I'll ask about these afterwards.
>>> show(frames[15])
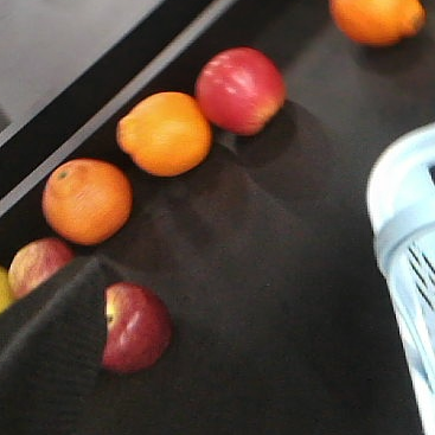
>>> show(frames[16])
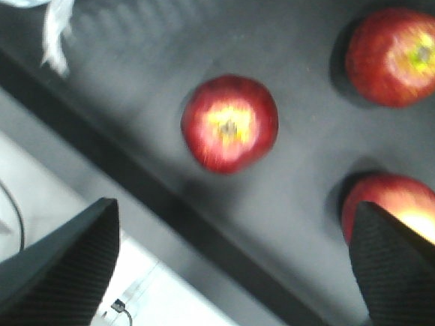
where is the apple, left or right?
right
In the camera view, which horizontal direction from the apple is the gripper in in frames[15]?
right
